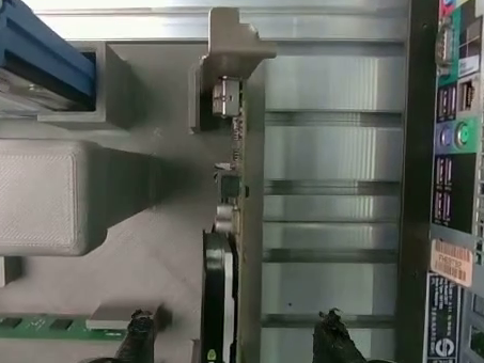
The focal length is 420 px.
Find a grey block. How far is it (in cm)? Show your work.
Position in the image: (36, 195)
Endpoints: (72, 140), (72, 255)
Size in the image = 255 - 140 = 115 px
Physical size ≈ 2.8 cm
Depth = focal length × physical size / size in the image = 420 × 2.8 / 115 = 10.2 cm
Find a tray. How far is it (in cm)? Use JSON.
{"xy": [149, 78], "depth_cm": 23.7}
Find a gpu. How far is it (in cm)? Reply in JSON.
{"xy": [219, 292], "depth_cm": 16.6}
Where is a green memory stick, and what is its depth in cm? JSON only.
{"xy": [3, 324], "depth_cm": 23.3}
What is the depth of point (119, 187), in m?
0.141
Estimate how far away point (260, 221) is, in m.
0.242
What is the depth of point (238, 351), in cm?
17.1
